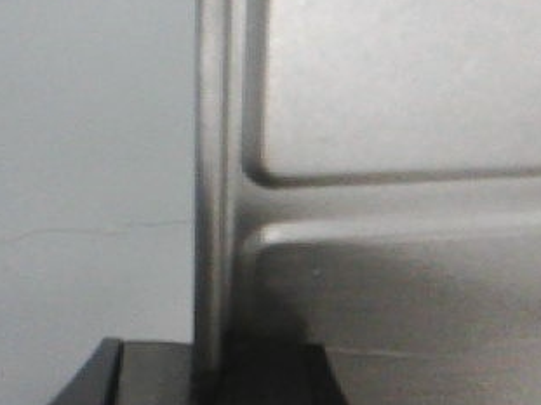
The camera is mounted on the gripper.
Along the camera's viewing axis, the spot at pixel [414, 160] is 114 mm out.
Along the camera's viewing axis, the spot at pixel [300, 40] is 105 mm out.
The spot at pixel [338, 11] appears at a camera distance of 105 mm.
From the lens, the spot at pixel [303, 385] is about 104 mm away.
